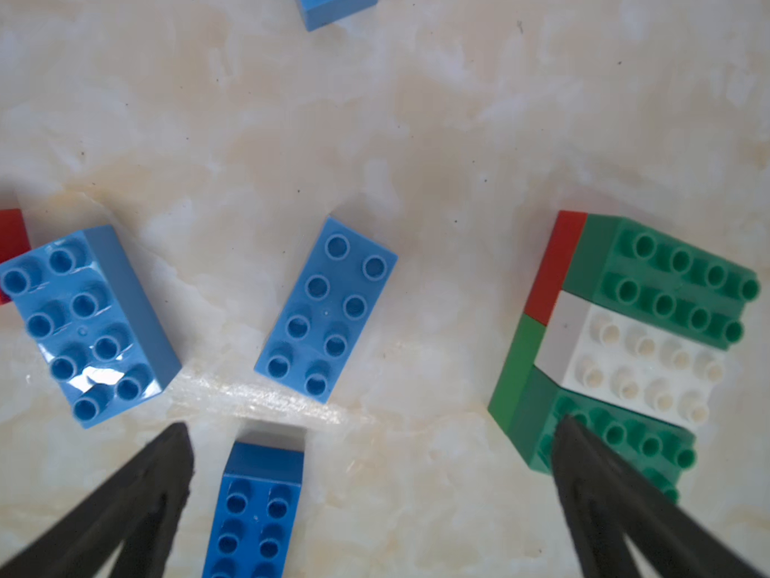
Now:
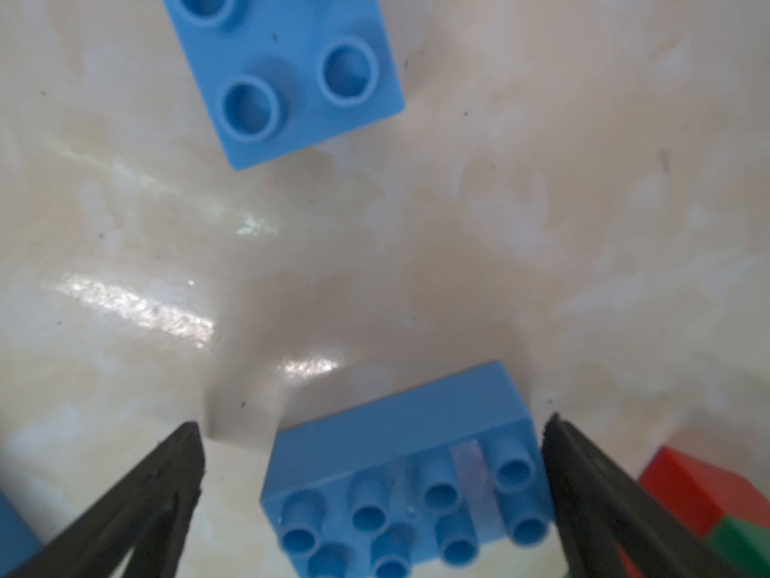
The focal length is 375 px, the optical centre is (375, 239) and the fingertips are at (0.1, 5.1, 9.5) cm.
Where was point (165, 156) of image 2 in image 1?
[258, 31]
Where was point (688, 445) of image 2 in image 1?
[575, 206]
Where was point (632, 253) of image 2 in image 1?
[513, 80]
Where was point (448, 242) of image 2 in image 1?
[412, 77]
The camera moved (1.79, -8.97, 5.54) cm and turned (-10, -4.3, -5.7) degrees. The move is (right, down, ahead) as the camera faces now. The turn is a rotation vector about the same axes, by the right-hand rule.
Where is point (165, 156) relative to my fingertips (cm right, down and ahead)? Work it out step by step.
In image 1: (258, 31)
Lens distortion: small, but non-square pixels can throw off triangulation
Depth by eye ≈ 8.2 cm
Right of the camera = (x − centre x) × depth / focal length = (165 − 375) × 8.2 / 375 = -4.6 cm
Down from the camera = (y − centre y) × depth / focal length = (156 − 239) × 8.2 / 375 = -1.8 cm
From the fingertips = (right, down, depth) − fingertips = (-4.6, -1.8, 8.2) − (0.1, 5.1, 9.5) = (-4.7, -6.9, -1.3) cm
Between the fingers? no
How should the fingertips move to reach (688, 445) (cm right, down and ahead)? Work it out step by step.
In image 1: (575, 206)
Lens distortion: small
With the camera's turn undone = (575, 206) rotated by (10, 4.3, 5.7) degrees = (625, 159)
Shift in y = 159 − 445 = -286 px
Pixels from centre = 159 − 239 = -80 px
Depth = (focal length × move down − pixels from centre × move ahead) / shift = (375 × (-8.97) − (-80) × 5.54) / (-286) = (-3363.75 − (-443.2)) / (-286) = -2920.55 / (-286) = 10.2 cm
Right of the camera ≈ 8.5 cm
Down from the camera ≈ 5.3 cm
From the fingertips = (right, down, depth) − fingertips = (8.5, 5.3, 10.2) − (0.1, 5.1, 9.5) = (8.4, 0.2, 0.7) cm
Between the fingers? no
